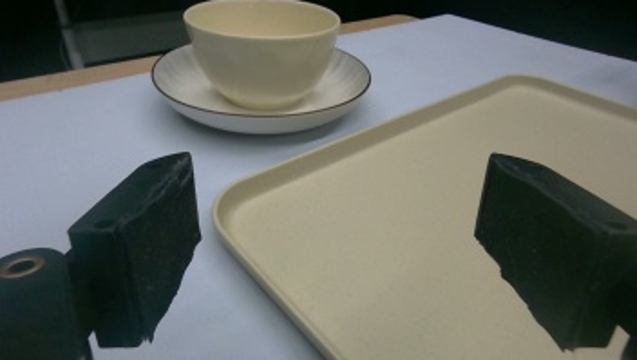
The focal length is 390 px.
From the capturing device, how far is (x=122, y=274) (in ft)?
0.23

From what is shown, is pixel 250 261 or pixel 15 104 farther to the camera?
pixel 15 104

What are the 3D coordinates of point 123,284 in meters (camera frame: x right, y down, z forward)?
(-0.036, 0.019, 0.070)

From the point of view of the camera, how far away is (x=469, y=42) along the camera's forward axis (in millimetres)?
551

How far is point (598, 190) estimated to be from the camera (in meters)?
0.27

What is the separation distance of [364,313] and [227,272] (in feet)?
0.22

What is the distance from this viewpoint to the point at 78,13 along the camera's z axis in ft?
4.77

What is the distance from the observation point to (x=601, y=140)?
1.085ft

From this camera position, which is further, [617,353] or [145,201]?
[617,353]

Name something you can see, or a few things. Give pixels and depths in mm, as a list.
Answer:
- bowl (261, 38): 261 mm
- tray (435, 250): 209 mm

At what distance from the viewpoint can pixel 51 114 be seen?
1.012ft

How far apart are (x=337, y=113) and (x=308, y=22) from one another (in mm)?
107

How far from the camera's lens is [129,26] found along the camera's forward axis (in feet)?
5.22

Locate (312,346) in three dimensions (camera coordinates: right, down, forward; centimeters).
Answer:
(-0.3, 6.9, 15.9)

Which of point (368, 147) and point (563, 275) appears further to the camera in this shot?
point (368, 147)

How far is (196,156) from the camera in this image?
0.27 m

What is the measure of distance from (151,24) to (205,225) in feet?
5.58

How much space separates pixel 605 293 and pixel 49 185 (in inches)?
10.56
